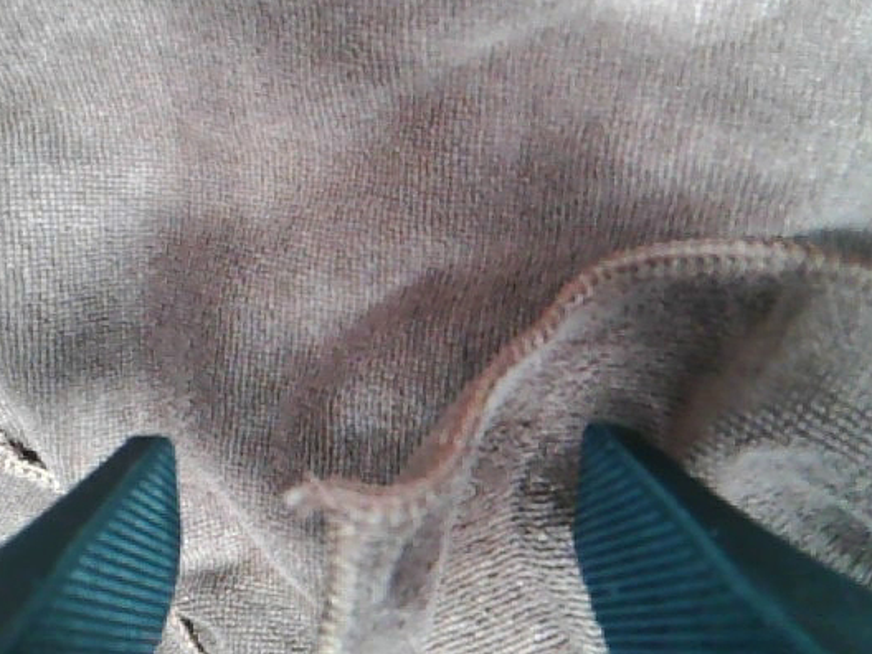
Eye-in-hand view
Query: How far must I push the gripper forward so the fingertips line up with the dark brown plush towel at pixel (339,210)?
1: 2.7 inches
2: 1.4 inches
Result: 2
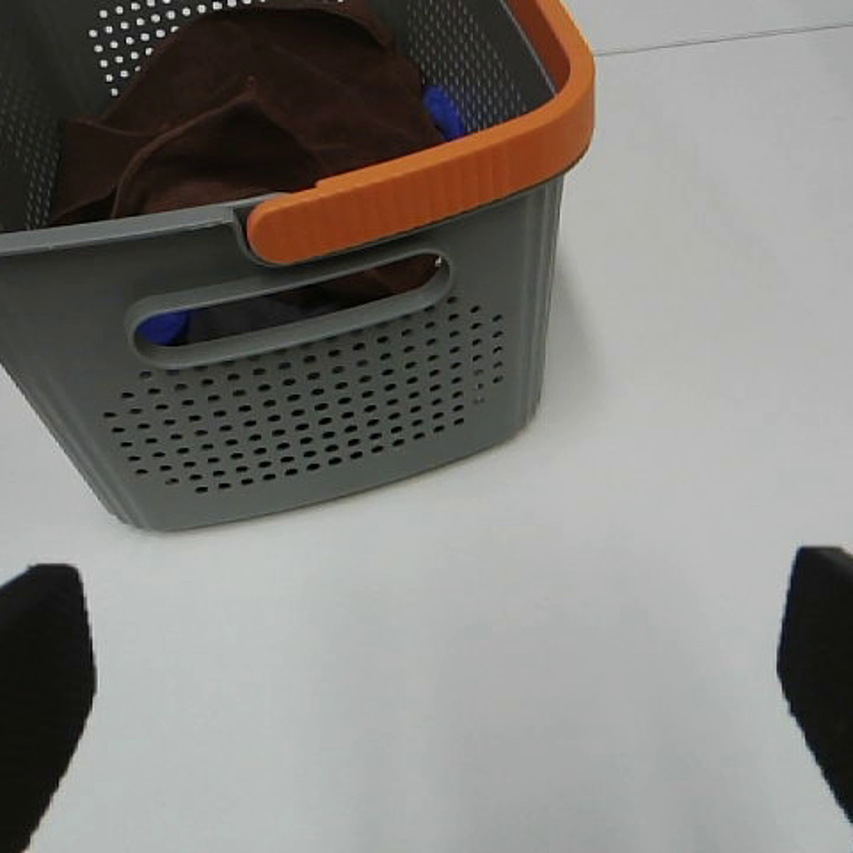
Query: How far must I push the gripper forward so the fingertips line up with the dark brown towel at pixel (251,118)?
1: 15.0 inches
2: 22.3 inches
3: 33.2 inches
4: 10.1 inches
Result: 1
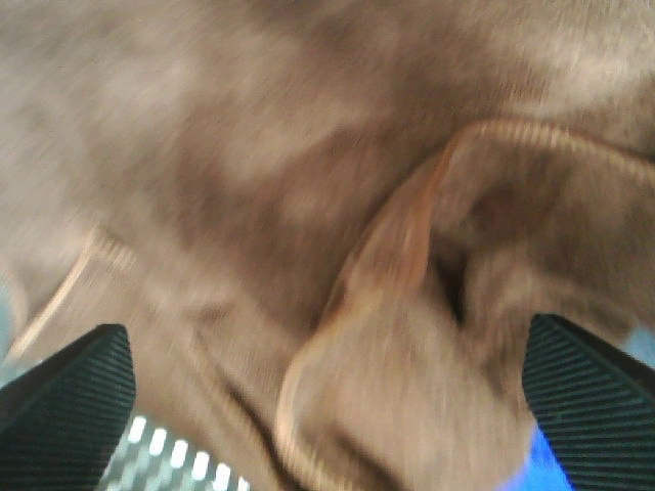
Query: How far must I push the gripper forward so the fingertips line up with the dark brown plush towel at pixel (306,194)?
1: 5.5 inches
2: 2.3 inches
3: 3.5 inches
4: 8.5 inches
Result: 2
